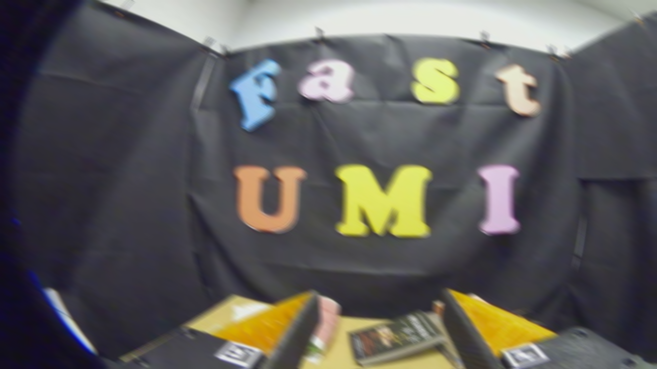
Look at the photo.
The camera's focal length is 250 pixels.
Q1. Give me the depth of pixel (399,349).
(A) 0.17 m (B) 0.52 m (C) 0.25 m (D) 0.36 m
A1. (B)

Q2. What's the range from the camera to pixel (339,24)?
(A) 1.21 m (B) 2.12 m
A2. (A)

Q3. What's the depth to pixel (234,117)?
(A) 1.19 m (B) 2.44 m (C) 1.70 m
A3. (A)

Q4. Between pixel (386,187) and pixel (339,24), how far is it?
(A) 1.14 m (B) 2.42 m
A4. (A)

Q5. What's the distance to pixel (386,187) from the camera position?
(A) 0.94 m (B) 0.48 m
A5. (A)

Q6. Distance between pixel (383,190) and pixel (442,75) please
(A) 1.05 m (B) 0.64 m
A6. (B)

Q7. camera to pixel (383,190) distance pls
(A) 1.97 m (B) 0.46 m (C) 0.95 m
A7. (C)

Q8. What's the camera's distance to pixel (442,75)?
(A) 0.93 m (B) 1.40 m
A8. (A)

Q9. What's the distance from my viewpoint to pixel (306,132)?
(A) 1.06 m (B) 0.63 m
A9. (A)

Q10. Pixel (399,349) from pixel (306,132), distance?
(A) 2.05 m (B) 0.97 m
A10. (B)

